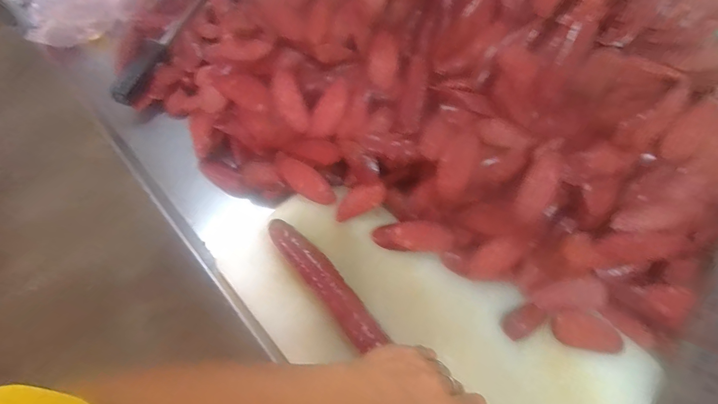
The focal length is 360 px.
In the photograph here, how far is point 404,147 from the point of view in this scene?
0.455m

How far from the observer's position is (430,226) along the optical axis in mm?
455

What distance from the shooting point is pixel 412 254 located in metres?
0.440

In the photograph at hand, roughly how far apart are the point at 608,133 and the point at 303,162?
1.161ft

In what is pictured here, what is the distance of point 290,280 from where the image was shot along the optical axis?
413 millimetres

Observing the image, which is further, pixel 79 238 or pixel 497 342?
pixel 79 238

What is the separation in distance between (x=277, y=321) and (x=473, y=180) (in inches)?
11.03

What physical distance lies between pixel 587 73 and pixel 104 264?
1.514 meters

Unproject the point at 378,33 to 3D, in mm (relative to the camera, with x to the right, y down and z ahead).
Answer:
(25, -216, 460)

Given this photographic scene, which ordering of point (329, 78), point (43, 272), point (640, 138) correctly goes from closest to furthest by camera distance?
point (640, 138), point (329, 78), point (43, 272)

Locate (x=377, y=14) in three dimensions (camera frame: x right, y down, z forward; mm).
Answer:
(24, -238, 457)

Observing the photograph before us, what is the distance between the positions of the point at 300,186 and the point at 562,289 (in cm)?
34.0

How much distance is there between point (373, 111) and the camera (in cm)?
46.4

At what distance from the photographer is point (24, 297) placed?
1249mm

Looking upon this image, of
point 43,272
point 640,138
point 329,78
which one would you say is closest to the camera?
point 640,138

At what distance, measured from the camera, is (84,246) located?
1311mm

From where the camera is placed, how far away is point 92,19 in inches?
25.95

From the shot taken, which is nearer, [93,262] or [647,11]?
[647,11]

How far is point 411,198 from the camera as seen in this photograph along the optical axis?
45.9 cm

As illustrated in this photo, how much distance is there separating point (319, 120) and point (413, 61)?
141 millimetres

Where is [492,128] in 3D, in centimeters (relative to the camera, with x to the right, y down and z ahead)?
(15.6, -8.6, 42.3)

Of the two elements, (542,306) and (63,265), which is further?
(63,265)

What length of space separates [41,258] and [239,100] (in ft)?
4.312
